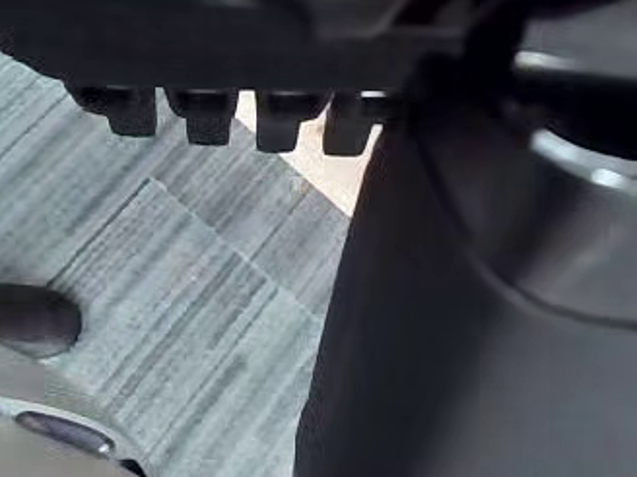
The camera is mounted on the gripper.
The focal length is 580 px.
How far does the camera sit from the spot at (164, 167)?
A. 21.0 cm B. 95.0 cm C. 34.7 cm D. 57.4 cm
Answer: D.
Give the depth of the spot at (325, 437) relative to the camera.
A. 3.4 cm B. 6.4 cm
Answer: B.
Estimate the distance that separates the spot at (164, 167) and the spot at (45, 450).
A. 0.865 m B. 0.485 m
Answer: B.
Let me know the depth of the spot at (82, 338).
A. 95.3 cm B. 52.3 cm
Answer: B.
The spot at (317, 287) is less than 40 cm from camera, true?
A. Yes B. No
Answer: B.
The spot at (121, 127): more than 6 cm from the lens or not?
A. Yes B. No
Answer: A.
